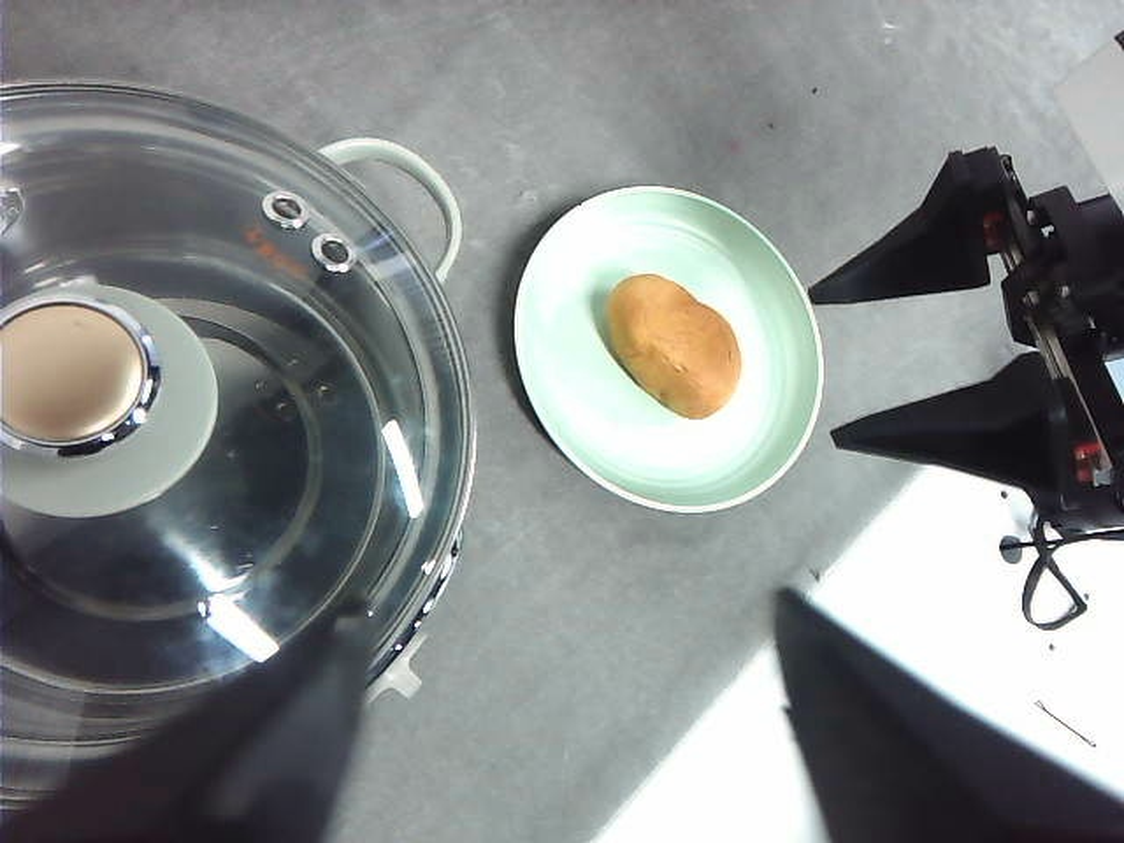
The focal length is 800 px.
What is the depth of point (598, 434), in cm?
47.6
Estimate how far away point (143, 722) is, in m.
0.297
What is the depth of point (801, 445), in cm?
49.7
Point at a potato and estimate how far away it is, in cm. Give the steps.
Location: (673, 343)
Edges: (610, 297), (733, 390)
Size in the image = √((733 − 610)² + (390 − 297)²) = 154 px
True size ≈ 9.3 cm
Depth = focal length × true size / size in the image = 800 × 9.3 / 154 = 48.3 cm
